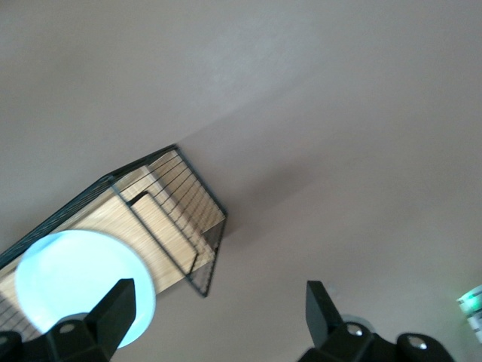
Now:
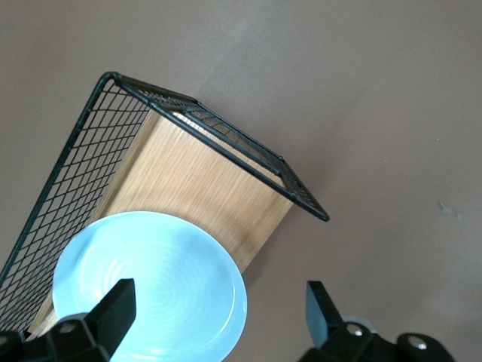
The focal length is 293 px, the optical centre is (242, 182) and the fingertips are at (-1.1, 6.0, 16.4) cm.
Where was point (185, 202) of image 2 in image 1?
[135, 236]
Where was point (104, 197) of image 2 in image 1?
[79, 213]
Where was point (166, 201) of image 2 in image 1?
[122, 231]
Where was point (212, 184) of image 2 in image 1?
[156, 232]
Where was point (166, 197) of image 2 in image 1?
[123, 228]
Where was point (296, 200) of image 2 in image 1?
[189, 276]
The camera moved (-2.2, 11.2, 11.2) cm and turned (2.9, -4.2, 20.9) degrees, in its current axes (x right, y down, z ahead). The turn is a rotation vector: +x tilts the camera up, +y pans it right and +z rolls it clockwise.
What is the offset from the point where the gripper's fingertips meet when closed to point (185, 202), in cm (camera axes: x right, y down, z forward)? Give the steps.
Match in image 1: (135, 236)
Lens distortion: small
Corrected for the turn = (135, 236) rotated by (-2.9, 4.2, -20.9) degrees = (186, 281)
Parallax in y = 281 - 202 = 79 px
Pixels from centre = 281 - 182 = 99 px
Depth = (focal length · move down - pixels from centre · move ahead) / parallax = (293 · 11.2 - 99 · 11.2) / 79 = (3281.6 - 1108.8) / 79 = 2172.8 / 79 = 27.5 cm
Right of the camera = (x - centre x) · depth / focal length = (185 - 242) · 27.5 / 293 = -5.3 cm
Down from the camera = (y - centre y) · depth / focal length = (202 - 182) · 27.5 / 293 = 1.9 cm
From the fingertips = (right, down, depth) - fingertips = (-5.3, 1.9, 27.5) - (-1.1, 6.0, 16.4) = (-4.2, -4.1, 11.1) cm
Would the fingertips close on that exact spot? no
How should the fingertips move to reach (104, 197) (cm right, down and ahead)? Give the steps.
Match in image 1: (79, 213)
Lens distortion: small
Corrected for the turn = (79, 213) rotated by (-2.9, 4.2, -20.9) degrees = (128, 278)
Parallax in y = 278 - 197 = 81 px
Pixels from centre = 278 - 182 = 96 px
Depth = (focal length · move down - pixels from centre · move ahead) / parallax = (293 · 11.2 - 96 · 11.2) / 81 = (3281.6 - 1075.2) / 81 = 2206.4 / 81 = 27.2 cm
Right of the camera ≈ -13.0 cm
Down from the camera ≈ 1.5 cm
From the fingertips = (right, down, depth) - fingertips = (-13.0, 1.5, 27.2) - (-1.1, 6.0, 16.4) = (-11.9, -4.5, 10.8) cm
Would the fingertips close on that exact spot? no
